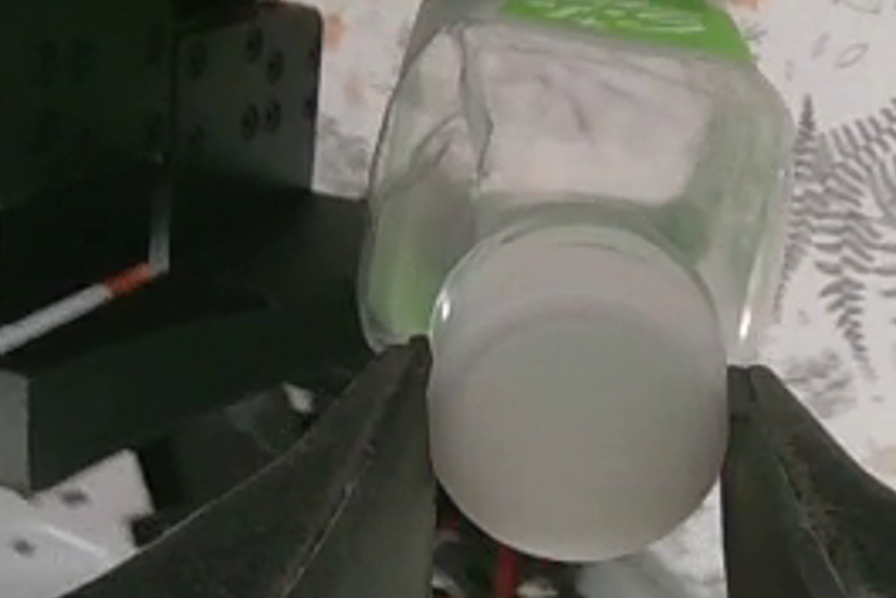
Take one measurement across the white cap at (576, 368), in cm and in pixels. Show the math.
Actual span: about 3.6 cm
Opposite edges: (576, 224), (576, 562)
Span in pixels = 562 - 224 = 338 px
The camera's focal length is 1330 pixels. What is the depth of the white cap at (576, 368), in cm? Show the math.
Distance = focal length * actual span / span in pixels = 1330 * 3.6 / 338 = 14.2 cm
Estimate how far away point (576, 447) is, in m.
0.138
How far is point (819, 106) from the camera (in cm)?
44.6
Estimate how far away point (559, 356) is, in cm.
13.6
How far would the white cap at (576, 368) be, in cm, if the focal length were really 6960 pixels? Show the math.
Distance = focal length * actual span / span in pixels = 6960 * 3.6 / 338 = 74.1 cm
